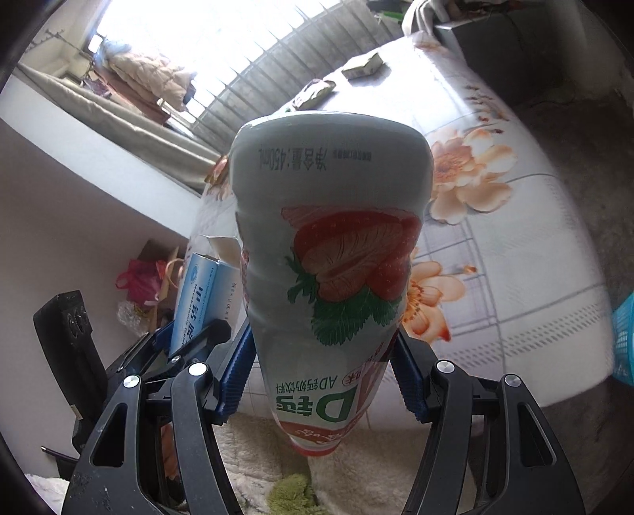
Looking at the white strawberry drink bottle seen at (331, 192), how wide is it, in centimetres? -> 5.6 centimetres.
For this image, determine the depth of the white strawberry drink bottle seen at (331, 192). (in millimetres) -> 60 millimetres.
